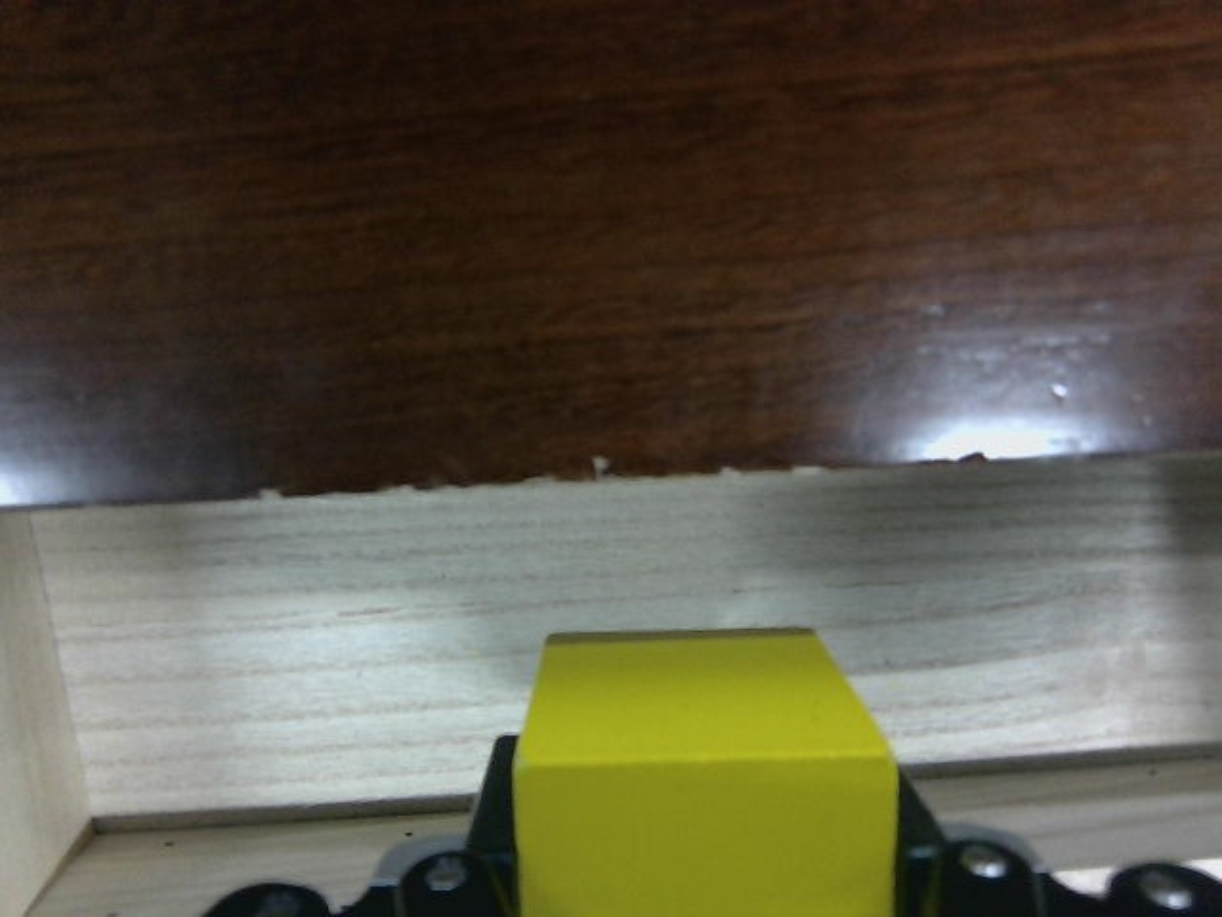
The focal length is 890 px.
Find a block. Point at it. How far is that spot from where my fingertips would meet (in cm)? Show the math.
Where the fingertips would meet: at (684, 779), depth ~ 16.0 cm
Block: at (707, 772), depth ~ 11.4 cm
Ahead = object depth - fingertip depth = 11.4 - 16.0 = -4.6 cm
Right of the fingertips ~ -0.1 cm
Down from the fingertips ~ -1.8 cm
Straight-line distance = sqrt(ahead**2 + right**2 + down**2) = sqrt((-4.6)**2 + (-0.1)**2 + (-1.8)**2) = 4.9 cm
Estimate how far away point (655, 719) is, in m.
0.12
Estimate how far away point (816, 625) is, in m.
0.23
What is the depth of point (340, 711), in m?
0.23
